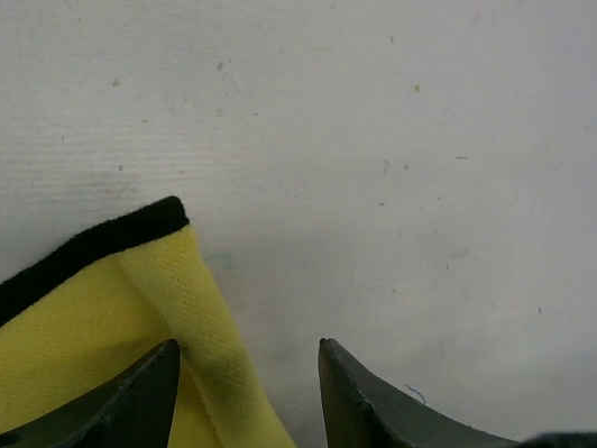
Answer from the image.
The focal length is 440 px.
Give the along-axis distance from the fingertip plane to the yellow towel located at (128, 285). 26 mm.
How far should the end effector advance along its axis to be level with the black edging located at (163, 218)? 45 mm.
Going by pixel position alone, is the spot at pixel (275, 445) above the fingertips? No.
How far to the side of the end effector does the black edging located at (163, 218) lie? 33 mm to the left.
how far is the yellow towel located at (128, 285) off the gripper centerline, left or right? 47 mm to the left.
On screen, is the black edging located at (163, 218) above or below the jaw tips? Above.
